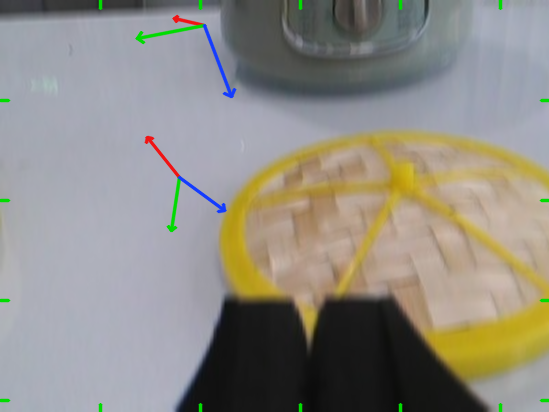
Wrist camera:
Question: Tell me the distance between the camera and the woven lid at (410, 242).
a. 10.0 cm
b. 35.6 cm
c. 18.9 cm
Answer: b

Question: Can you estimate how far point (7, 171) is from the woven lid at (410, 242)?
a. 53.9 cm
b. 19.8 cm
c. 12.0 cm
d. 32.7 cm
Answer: d

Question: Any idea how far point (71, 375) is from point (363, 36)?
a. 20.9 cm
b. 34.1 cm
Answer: b

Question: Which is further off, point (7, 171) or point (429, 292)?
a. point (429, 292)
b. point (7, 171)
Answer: b

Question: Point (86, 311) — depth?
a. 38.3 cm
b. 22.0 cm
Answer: a

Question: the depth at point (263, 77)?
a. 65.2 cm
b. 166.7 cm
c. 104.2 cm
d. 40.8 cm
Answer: a

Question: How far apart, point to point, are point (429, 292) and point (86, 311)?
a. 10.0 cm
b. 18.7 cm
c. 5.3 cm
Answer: b

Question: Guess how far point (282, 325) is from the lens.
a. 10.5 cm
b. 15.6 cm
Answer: a

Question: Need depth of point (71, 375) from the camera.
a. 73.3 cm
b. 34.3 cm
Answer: b

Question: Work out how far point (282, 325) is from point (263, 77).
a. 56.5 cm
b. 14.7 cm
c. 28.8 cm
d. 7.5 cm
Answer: a

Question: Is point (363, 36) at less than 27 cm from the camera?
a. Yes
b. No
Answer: b

